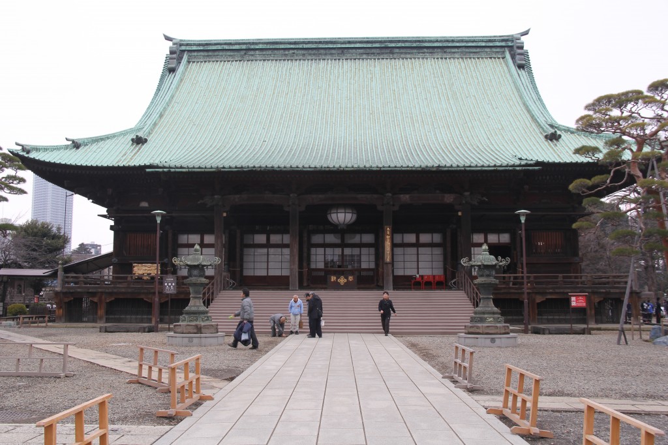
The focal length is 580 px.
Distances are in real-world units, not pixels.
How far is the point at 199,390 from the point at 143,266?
64.6 feet

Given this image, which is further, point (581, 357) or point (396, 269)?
point (396, 269)

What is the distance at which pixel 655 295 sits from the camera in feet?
135

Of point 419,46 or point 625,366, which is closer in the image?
point 625,366

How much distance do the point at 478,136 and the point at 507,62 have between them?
7.91m

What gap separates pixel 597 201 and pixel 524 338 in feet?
18.8

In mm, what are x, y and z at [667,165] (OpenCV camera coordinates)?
(10079, -1728, 17547)

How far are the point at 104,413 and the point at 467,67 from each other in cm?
3171

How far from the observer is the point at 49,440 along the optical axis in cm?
466

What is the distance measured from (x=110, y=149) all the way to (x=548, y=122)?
2142cm

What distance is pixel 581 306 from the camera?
21.1 meters

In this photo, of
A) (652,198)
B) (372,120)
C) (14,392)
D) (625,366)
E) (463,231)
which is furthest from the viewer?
(372,120)

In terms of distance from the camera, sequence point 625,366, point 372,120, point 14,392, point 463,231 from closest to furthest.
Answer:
point 14,392 → point 625,366 → point 463,231 → point 372,120

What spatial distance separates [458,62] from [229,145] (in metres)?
15.0

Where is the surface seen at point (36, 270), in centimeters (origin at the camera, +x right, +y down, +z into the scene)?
(-1930, 311, 3766)

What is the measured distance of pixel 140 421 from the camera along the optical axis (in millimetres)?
7637

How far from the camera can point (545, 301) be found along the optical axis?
24.2 m

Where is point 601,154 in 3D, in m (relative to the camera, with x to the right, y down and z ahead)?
(11.24, -2.86, 24.34)

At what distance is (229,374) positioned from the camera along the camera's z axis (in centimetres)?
1152

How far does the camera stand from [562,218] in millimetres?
26891

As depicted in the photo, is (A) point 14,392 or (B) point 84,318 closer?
(A) point 14,392

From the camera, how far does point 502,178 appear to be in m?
24.7

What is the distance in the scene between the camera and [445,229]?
2828cm
